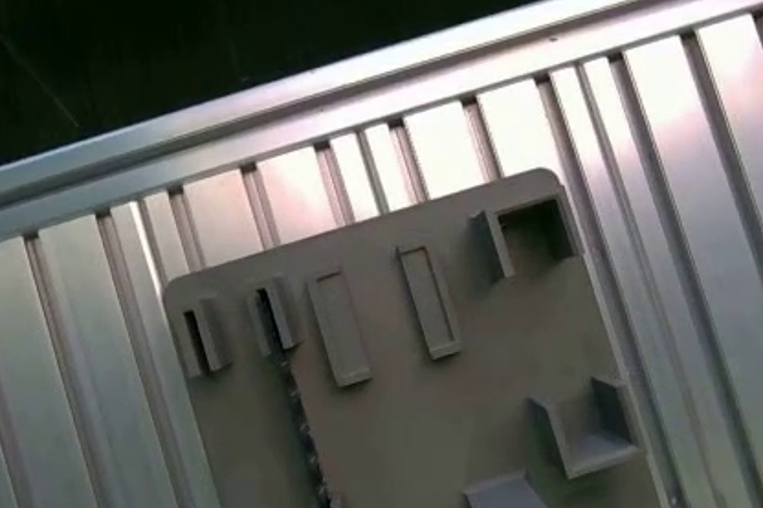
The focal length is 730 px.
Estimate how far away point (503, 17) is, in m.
0.377
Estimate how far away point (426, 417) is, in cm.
36.0
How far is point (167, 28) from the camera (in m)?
1.178
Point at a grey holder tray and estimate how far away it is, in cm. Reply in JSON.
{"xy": [441, 334], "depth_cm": 35.4}
